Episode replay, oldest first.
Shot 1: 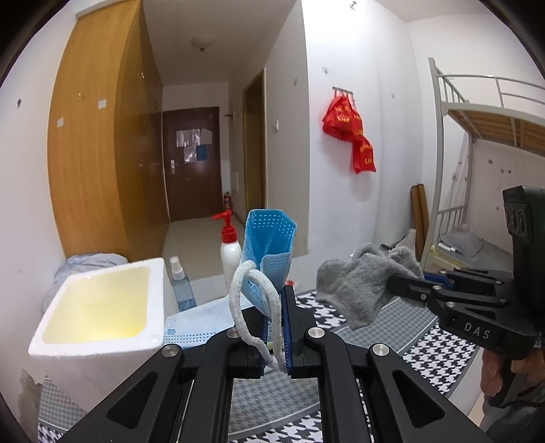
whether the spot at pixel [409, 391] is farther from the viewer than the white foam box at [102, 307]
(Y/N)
N.

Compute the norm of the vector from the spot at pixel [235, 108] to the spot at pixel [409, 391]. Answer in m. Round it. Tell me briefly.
Straight line: 3.5 m.

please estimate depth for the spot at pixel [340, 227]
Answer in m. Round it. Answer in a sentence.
That's 1.6 m.

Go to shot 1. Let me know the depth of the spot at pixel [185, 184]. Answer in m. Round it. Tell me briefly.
Approximately 3.4 m.

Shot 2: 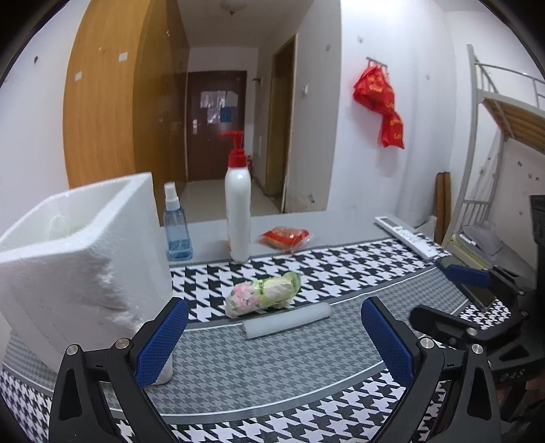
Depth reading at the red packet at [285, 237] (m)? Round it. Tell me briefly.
0.4 m from the camera.

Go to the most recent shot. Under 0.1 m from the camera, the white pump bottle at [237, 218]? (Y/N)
N.

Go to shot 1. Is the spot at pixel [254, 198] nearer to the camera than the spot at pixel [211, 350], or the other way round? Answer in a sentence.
The spot at pixel [211, 350] is nearer.

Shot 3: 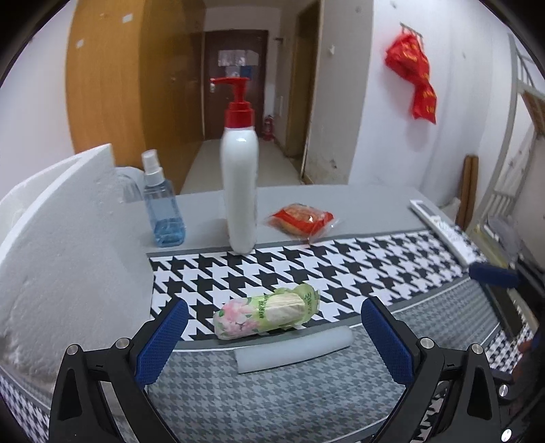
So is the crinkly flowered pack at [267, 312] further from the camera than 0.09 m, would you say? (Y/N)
Y.

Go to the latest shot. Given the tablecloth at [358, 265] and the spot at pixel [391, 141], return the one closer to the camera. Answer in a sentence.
The closer one is the tablecloth at [358, 265].

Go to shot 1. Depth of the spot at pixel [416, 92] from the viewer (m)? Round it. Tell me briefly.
About 1.5 m.

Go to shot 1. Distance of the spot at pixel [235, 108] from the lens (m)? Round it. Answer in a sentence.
The depth is 2.8 m.

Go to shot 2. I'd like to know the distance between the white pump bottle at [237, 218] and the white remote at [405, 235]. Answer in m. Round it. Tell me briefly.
approx 0.4 m

